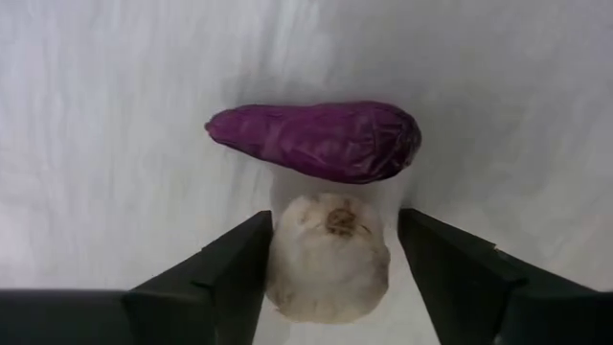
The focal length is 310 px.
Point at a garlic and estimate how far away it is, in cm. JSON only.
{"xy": [329, 253], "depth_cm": 8.1}
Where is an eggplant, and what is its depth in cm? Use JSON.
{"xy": [316, 141], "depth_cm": 7.9}
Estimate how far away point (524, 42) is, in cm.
7.8
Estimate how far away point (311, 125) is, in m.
0.08
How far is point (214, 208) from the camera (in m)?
0.12
